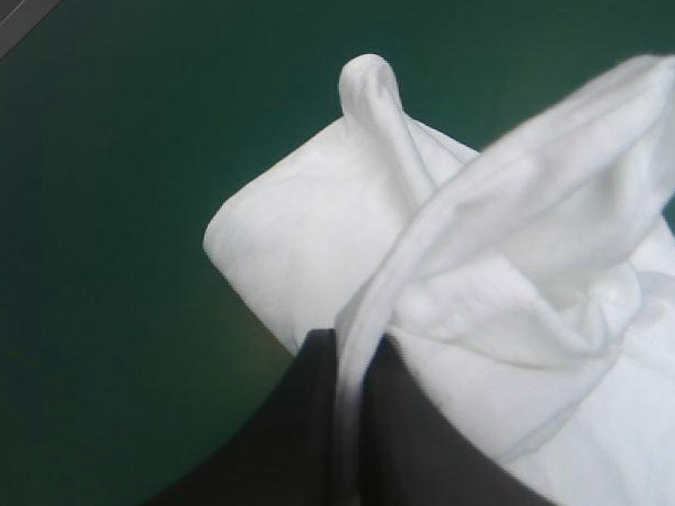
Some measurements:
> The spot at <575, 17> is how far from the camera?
~11.8 inches.
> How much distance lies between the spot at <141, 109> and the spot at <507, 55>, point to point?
~9.8 inches.
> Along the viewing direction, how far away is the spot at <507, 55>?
~12.0 inches.
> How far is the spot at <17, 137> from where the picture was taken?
~16.5 inches.
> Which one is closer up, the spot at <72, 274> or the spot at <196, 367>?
The spot at <196, 367>.
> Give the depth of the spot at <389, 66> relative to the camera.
~12.0 inches.
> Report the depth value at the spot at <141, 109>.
~15.2 inches.
